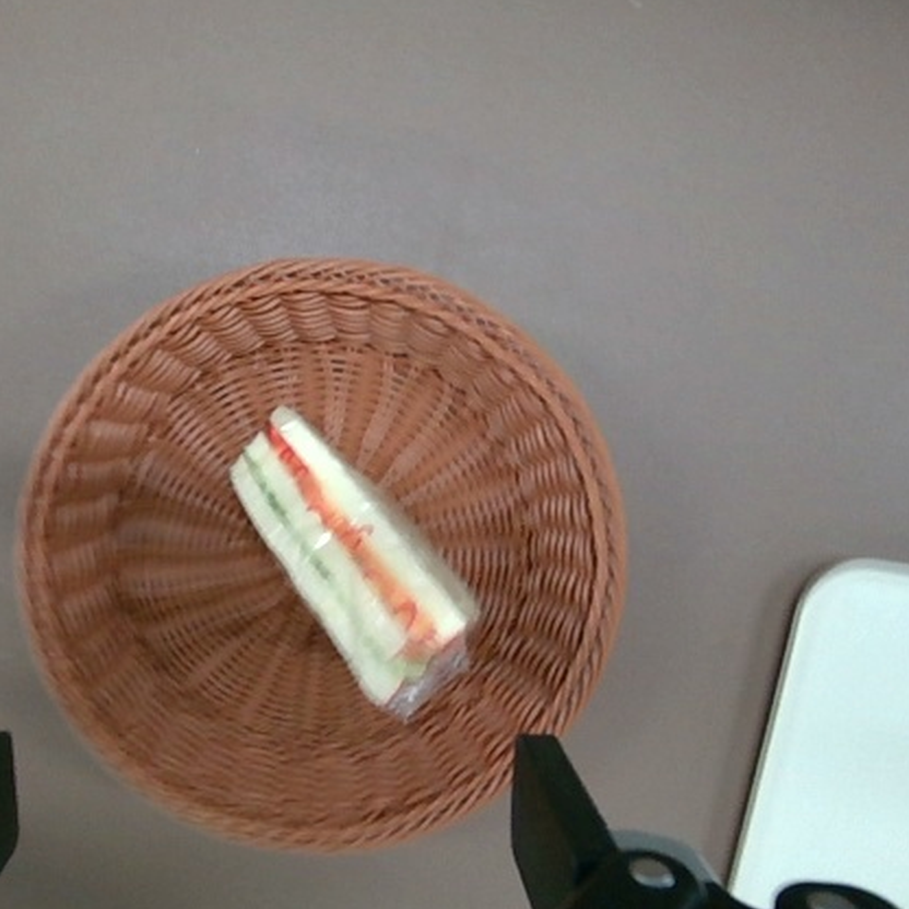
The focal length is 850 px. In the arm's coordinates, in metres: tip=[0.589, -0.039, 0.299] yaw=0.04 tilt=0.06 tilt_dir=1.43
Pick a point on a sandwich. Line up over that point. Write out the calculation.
Sandwich: pixel (348, 558)
Going straight down, the gripper lands at: (298, 541)
Gap right in the image ~ 0.022 m
Gap up in the image ~ -0.005 m
Image right, in the arm's axes = (cos(yaw), sin(yaw)) = (cos(0.04), sin(0.04)) = (0.999, 0.040)
Image up, in the arm's axes = (-sin(yaw), cos(yaw)) = (-0.040, 0.999)
Move = gap right * image right + gap up * image up = 0.022 * (0.999, 0.040) + (-0.005) * (-0.040, 0.999) = (0.022, -0.004) m
New position = tip + move = (0.589, -0.039) + (0.022, -0.004) = (0.611, -0.043) m
Distance to move = sqrt(0.022**2 + (-0.004)**2) = 0.022 m
Already lined up (within 0.02 m)? 0.022 >= 0.02, so no
